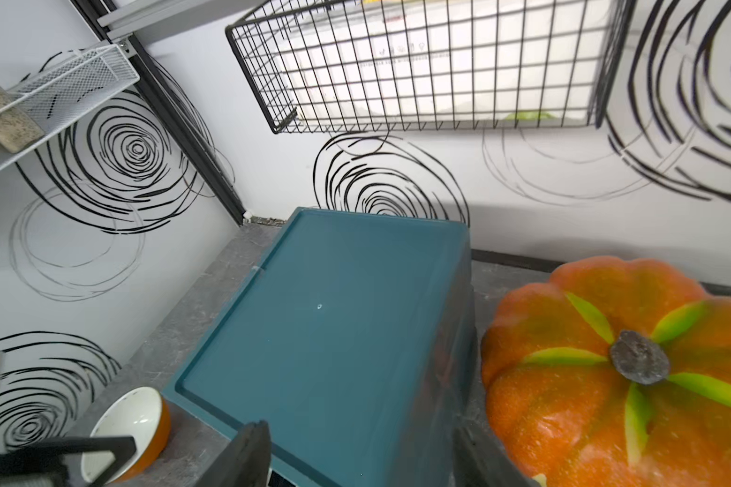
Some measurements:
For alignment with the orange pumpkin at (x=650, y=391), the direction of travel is right.
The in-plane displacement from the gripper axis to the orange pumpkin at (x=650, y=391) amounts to 21 centimetres right and 10 centimetres down.
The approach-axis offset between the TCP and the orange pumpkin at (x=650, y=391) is 10 centimetres.
